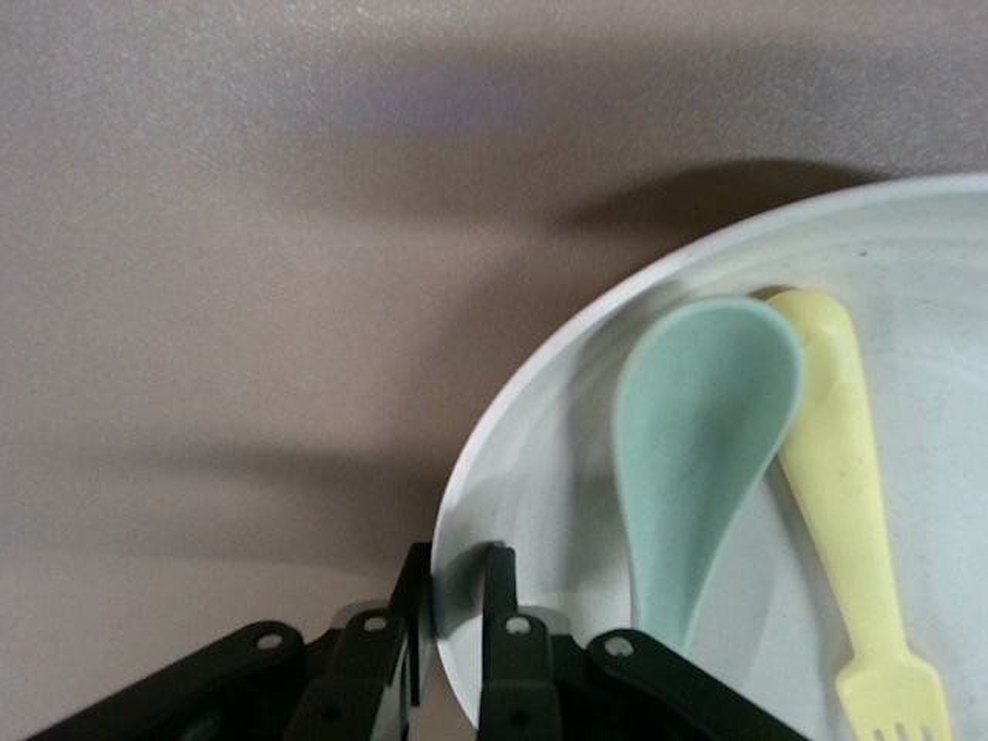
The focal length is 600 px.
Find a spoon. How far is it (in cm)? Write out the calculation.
Pixel: (707, 385)
Edges: (629, 562), (750, 298)
Size in the image = √((750 − 629)² + (562 − 298)²) = 290 px
True size ≈ 6.7 cm
Depth = focal length × true size ÷ size in the image = 600 × 6.7 ÷ 290 = 13.9 cm
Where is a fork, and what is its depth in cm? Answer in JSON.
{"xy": [889, 693], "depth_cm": 16.1}
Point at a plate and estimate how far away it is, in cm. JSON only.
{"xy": [897, 247], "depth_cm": 12.3}
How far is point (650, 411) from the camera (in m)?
0.13
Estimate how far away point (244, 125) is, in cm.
12.1
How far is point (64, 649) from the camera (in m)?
0.18
